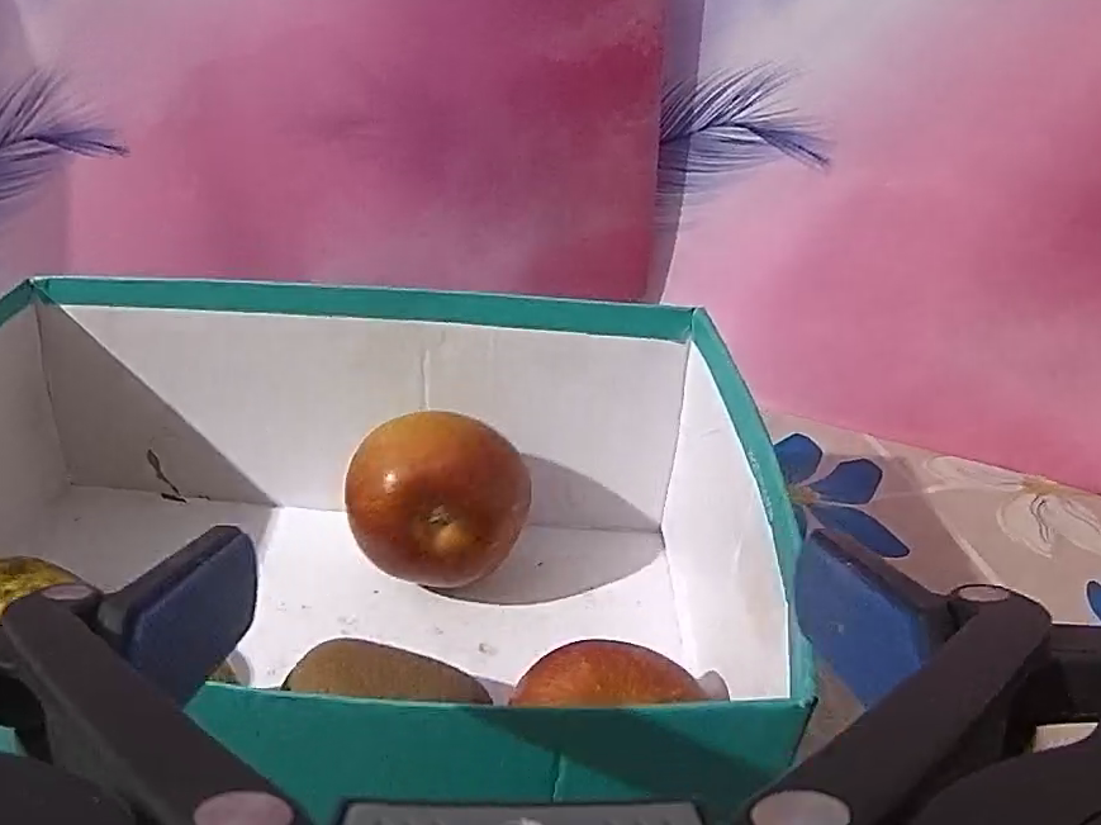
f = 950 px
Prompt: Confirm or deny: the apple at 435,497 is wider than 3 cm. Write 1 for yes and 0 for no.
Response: 1

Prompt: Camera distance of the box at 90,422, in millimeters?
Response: Roughly 389 mm

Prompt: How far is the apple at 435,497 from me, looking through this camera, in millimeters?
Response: Roughly 332 mm

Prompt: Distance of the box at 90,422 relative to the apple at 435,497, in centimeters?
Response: Roughly 17.1 cm

